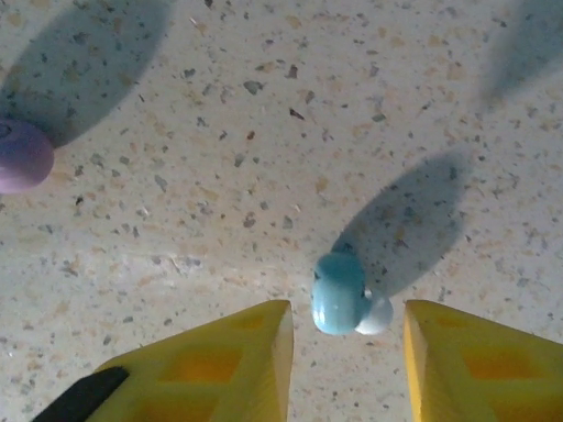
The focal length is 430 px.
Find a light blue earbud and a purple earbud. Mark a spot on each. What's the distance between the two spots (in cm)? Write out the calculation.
Light blue earbud: pixel (339, 291), depth: about 10.7 cm
Purple earbud: pixel (11, 157), depth: about 8.6 cm
Offset in the image plane: about 7.4 cm
Depth offset = 10.7 - 8.6 = 2.1 cm
Distance = sqrt(offset in the image plane^2 + depth offset^2) = sqrt(7.4^2 + 2.1^2) = 7.7 cm
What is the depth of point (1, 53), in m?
0.09
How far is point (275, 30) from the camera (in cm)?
9.9
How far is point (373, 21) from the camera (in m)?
0.10
